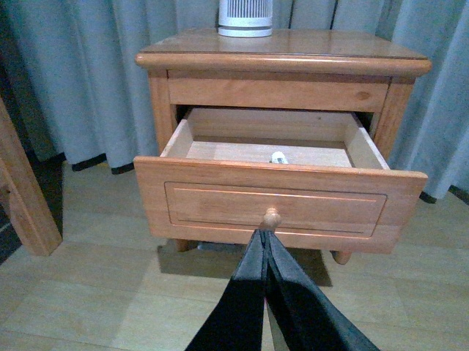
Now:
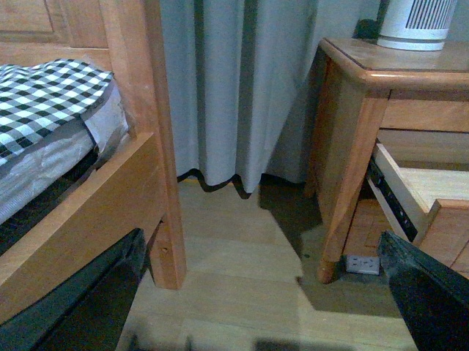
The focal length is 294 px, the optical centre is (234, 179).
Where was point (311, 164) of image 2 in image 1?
hidden
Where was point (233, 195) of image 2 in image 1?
hidden
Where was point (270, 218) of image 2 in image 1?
hidden
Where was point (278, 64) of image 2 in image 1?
hidden
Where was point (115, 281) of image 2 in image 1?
on the gripper
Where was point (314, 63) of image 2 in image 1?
hidden
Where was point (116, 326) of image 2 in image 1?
on the gripper
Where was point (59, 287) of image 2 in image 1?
on the gripper
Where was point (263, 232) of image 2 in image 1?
hidden
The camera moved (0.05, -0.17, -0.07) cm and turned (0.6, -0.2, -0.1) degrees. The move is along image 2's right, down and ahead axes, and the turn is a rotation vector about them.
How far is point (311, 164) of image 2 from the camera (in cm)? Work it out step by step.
In image 1: hidden, so can't triangulate
Depth by eye ≈ 84.8 cm
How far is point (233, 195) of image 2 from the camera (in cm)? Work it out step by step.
In image 1: hidden, so can't triangulate
Depth by eye ≈ 98.9 cm
